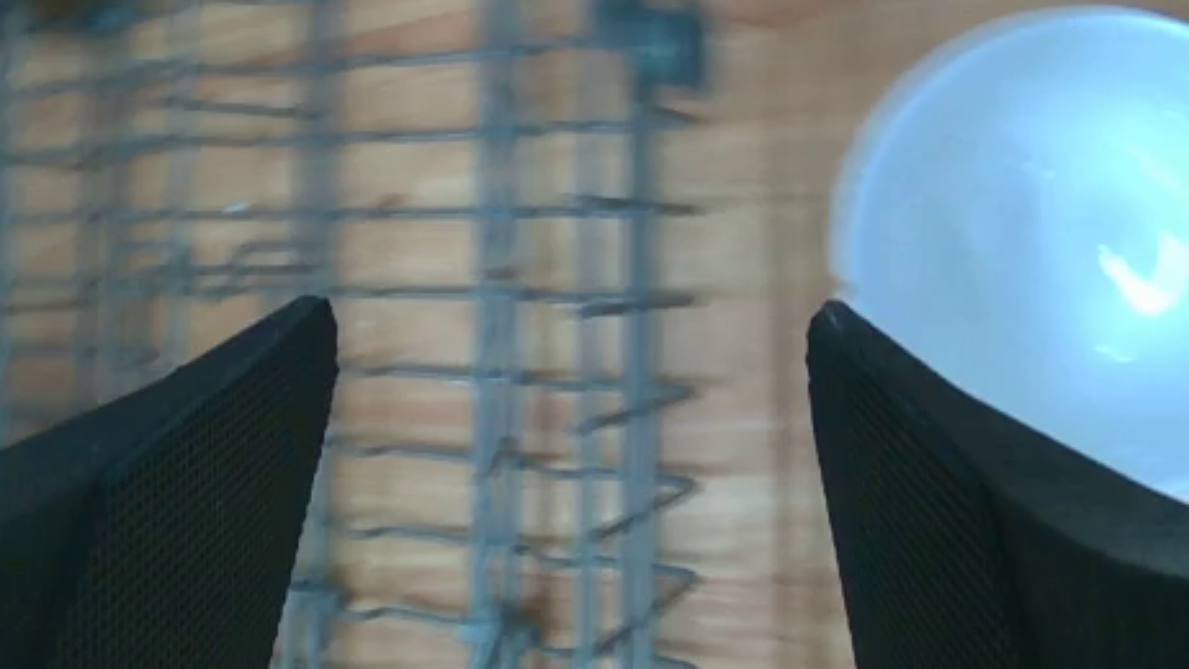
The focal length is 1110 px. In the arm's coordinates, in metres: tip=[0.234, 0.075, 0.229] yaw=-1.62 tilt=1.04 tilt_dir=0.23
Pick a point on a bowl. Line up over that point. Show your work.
Bowl: pixel (1102, 235)
Spot straight below the gripper: (886, 313)
Error right in the picture ≈ 0.063 m
Error up in the picture ≈ 0.021 m
Picture right, in the arm's axes = (cos(yaw), sin(yaw)) = (cos(-1.62), sin(-1.62)) = (-0.049, -0.999)
Picture up, in the arm's axes = (-sin(yaw), cos(yaw)) = (0.999, -0.049)
Move = error right × picture right + error up × picture up = 0.063 × (-0.049, -0.999) + 0.021 × (0.999, -0.049) = (0.018, -0.064) m
New position = tip + move = (0.234, 0.075) + (0.018, -0.064) = (0.252, 0.011) m
Distance to move = √(0.018² + (-0.064)²) = 0.066 m
Lined up to begin with (within 0.02 m)? 0.066 ≥ 0.02, so no
